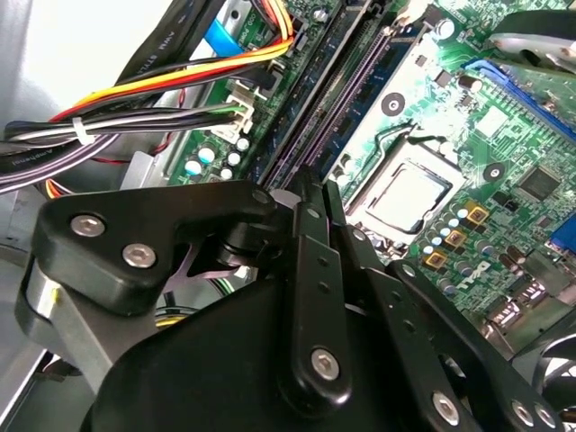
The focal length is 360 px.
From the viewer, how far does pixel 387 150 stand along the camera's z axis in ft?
0.612

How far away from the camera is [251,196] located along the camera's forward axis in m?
0.116

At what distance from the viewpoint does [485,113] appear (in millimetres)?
181

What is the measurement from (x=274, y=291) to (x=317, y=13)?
115 millimetres

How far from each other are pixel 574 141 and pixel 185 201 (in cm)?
20.6

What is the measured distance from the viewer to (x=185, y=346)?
6.5 cm

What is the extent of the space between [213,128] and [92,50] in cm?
8.3

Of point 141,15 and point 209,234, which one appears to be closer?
point 209,234

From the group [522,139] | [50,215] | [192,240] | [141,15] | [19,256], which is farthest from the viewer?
[522,139]

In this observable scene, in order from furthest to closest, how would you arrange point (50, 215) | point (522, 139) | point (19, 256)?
point (522, 139)
point (19, 256)
point (50, 215)

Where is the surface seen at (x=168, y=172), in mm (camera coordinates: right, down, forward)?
(-64, -22, 194)

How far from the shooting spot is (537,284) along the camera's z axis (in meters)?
0.238

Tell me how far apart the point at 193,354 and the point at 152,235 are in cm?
3.0

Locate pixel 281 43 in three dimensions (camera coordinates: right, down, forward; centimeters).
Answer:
(-0.2, -6.2, 12.9)

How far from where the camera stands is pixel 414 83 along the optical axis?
0.170m

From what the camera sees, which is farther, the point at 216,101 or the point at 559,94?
the point at 216,101

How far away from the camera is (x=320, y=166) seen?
0.183 metres

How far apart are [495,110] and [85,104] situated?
7.28 inches

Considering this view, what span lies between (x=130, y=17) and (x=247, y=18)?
5.6cm

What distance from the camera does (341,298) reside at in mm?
86

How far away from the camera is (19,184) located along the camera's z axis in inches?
4.81

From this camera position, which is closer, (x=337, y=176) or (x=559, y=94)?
(x=559, y=94)

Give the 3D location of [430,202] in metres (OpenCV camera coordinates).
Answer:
(0.081, -0.006, 0.201)
